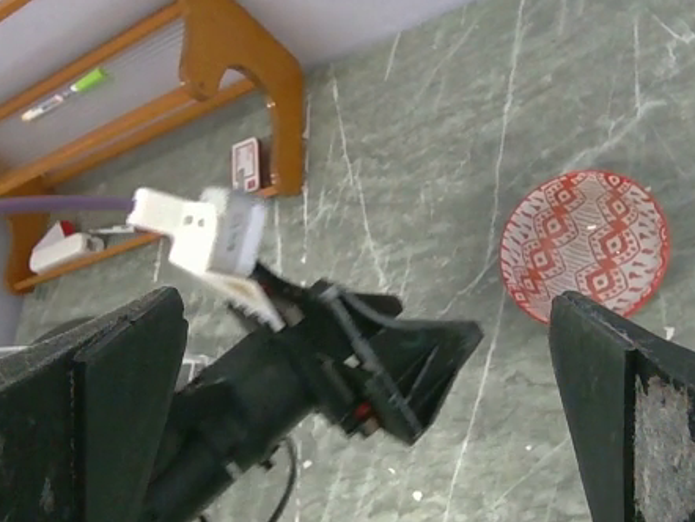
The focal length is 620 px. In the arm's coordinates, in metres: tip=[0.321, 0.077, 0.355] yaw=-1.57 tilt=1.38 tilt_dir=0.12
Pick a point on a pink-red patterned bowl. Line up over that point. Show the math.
Pink-red patterned bowl: pixel (588, 233)
Where the gripper would land: (646, 452)
Gap right in the image ≈ -0.013 m
Gap up in the image ≈ 0.160 m
Image right, in the arm's axes = (cos(yaw), sin(yaw)) = (cos(-1.57), sin(-1.57)) = (0.001, -1.000)
Image up, in the arm's axes = (-sin(yaw), cos(yaw)) = (1.000, 0.001)
Move = gap right * image right + gap up * image up = -0.013 * (0.001, -1.000) + 0.160 * (1.000, 0.001) = (0.160, 0.013) m
New position = tip + move = (0.321, 0.077) + (0.160, 0.013) = (0.481, 0.090) m
Length of the move = sqrt(0.160^2 + 0.013^2) = 0.161 m
Lined up before moving (within 0.02 m)? 0.161 >= 0.02, so no
